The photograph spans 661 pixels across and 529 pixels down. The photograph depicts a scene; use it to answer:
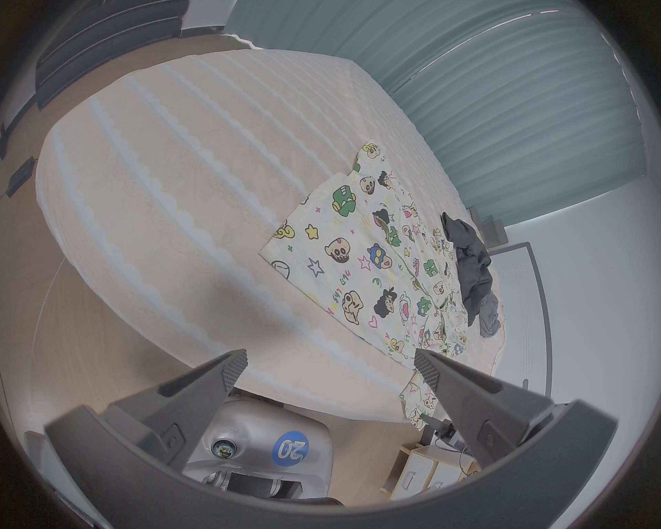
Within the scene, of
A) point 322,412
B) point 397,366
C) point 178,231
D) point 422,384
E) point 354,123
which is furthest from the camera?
point 354,123

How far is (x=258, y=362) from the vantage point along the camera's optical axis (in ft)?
0.581

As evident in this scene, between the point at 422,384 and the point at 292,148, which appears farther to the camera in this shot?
the point at 422,384

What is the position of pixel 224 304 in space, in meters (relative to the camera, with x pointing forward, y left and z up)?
(0.166, 0.108, -0.042)

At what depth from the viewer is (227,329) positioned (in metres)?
0.164

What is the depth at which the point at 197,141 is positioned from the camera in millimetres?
173

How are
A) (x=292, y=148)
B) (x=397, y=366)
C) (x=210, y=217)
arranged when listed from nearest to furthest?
(x=210, y=217)
(x=292, y=148)
(x=397, y=366)

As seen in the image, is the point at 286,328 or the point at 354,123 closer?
the point at 286,328

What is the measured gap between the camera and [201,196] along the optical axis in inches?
6.62

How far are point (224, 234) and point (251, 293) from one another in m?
0.071

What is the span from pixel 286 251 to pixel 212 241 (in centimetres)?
8.6

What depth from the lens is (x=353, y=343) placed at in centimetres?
24.8

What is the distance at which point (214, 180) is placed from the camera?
181mm

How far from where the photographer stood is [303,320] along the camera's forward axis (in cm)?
21.2

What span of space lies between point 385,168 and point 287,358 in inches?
18.61

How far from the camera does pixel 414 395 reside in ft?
1.033

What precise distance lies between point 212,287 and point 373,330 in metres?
0.235

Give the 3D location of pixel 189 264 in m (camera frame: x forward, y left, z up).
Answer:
(0.152, 0.141, 0.000)

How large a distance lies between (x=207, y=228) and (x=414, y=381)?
45.2 cm

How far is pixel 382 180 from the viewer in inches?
15.85

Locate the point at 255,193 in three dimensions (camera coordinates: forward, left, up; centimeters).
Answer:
(21.1, 9.5, 9.1)

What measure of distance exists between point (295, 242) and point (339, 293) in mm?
92

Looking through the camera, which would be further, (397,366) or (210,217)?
(397,366)
